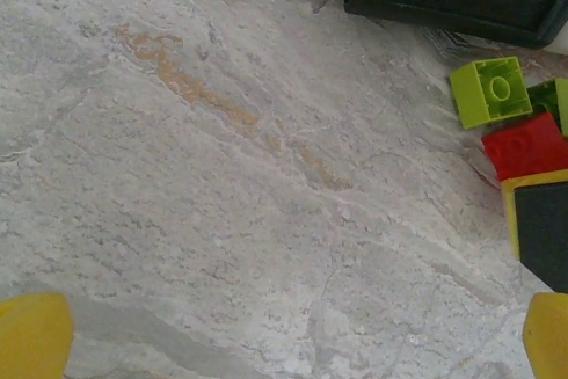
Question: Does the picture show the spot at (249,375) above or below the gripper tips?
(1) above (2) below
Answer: 2

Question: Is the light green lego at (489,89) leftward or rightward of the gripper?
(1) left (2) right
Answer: 2

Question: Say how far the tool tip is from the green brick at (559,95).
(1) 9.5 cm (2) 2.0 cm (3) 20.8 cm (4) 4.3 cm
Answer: 3

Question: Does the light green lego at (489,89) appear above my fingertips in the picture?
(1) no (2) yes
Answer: 2

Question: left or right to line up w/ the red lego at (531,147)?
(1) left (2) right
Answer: 2

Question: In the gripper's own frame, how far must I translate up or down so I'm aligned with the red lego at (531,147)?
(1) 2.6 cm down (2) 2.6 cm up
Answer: 1

